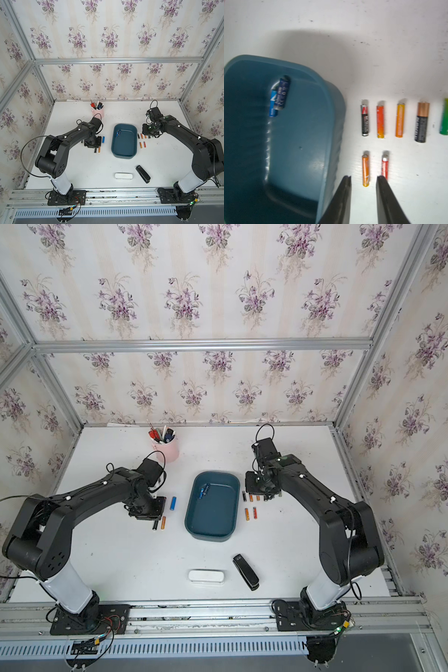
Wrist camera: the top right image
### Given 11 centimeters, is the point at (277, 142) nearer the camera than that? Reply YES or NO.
NO

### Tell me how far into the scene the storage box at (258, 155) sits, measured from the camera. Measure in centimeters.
The depth is 25.2 centimeters.

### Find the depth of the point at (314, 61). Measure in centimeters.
Depth: 20.3 centimeters.

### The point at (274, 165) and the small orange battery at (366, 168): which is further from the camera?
That would be the point at (274, 165).

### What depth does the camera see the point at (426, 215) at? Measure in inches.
The point at (426, 215) sits about 6.3 inches away.

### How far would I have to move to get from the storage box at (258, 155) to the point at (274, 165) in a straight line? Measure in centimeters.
roughly 3.2 centimeters

